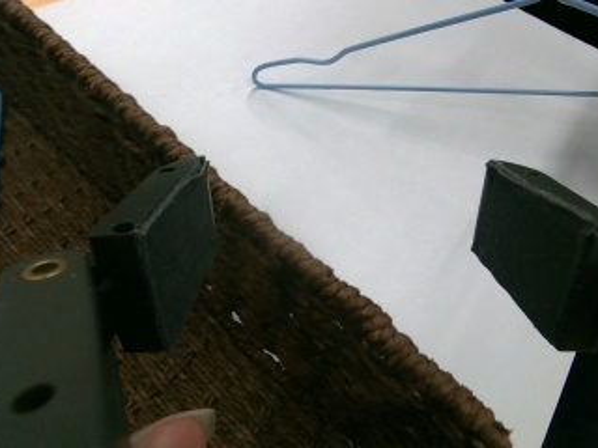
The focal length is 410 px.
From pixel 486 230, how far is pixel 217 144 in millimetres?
234

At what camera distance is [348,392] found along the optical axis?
163 millimetres

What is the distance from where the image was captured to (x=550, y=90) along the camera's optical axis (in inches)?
15.99

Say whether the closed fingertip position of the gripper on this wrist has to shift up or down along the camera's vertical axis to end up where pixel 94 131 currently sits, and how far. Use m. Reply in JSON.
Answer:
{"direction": "up", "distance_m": 0.039}

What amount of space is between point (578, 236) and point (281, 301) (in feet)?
0.345

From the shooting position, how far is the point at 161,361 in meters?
0.215

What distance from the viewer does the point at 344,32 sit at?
415 millimetres

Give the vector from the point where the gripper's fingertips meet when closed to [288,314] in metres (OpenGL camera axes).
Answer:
(-0.015, -0.040, -0.053)

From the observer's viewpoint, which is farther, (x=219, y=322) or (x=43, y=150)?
(x=43, y=150)

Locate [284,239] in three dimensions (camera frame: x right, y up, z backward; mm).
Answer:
(-4, -5, -130)

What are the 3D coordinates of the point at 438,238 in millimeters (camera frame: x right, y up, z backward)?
(101, -10, -289)

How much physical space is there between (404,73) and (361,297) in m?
0.332

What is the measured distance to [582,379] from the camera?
0.826 ft

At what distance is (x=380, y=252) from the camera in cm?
27.4

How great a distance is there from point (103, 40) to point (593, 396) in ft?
1.494

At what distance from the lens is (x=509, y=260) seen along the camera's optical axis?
98 mm

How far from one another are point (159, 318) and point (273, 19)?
395 mm

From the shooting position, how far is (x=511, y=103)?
0.391 metres

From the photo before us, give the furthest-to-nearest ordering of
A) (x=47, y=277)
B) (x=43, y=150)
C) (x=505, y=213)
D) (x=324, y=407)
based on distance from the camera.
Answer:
1. (x=43, y=150)
2. (x=324, y=407)
3. (x=505, y=213)
4. (x=47, y=277)

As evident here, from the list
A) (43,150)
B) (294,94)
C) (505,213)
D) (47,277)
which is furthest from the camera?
(294,94)

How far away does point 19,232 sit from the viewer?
24.4 cm

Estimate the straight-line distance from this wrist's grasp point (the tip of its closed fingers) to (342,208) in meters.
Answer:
0.185

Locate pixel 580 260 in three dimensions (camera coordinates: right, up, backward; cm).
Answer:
(5.4, -0.7, -7.4)

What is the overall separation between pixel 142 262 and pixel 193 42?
343 millimetres

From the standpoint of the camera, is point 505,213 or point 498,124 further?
point 498,124

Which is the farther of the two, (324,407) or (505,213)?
(324,407)

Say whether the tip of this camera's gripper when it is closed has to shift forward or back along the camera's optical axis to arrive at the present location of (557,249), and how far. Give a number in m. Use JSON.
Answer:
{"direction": "back", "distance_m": 0.027}
